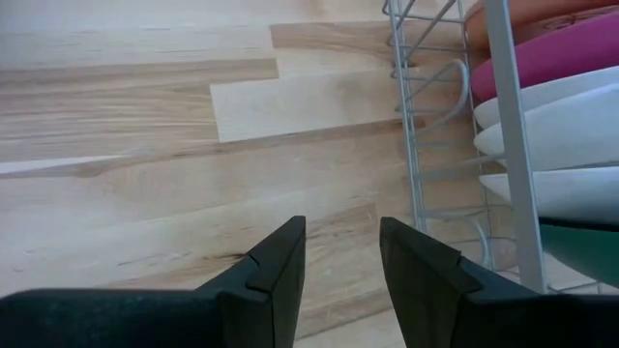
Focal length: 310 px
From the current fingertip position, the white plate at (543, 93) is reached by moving 114 mm to the right, 41 mm up and 77 mm forward.
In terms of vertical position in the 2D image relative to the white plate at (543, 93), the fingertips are further down.
